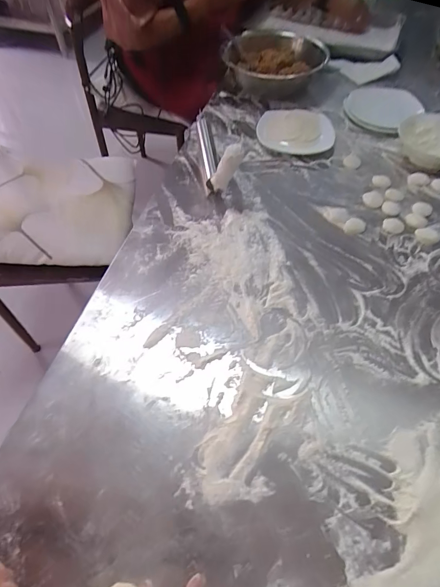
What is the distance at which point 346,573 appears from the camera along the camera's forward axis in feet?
1.313

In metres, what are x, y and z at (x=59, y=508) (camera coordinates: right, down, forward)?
(-0.193, 0.260, 0.438)

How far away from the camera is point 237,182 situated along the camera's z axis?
2.496 feet

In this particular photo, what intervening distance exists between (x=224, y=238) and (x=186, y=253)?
80mm

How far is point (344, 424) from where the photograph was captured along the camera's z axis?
0.489 m

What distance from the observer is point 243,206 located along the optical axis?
0.736 metres

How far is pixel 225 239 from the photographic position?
68.6cm

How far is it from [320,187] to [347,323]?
337mm

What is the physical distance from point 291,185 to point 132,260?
1.240 ft

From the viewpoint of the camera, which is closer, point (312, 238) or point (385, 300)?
point (385, 300)

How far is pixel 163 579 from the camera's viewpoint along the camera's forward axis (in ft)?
1.301

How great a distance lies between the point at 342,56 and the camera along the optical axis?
1114 millimetres

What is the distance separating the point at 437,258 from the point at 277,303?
32.2 cm

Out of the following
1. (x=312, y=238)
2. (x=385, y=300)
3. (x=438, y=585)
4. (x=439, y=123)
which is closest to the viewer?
(x=438, y=585)

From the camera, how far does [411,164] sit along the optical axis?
2.680 feet

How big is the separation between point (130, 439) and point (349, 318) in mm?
377

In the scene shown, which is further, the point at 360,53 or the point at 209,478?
the point at 360,53

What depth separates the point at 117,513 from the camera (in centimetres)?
43.4

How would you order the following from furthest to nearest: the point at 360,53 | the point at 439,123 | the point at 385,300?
the point at 360,53 > the point at 439,123 > the point at 385,300

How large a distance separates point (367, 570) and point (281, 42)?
1206mm

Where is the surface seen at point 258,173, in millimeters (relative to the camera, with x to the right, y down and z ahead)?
(86, -271, 810)

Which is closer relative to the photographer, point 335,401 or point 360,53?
point 335,401

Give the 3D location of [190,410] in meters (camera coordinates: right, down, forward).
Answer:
(-0.041, 0.163, 0.502)
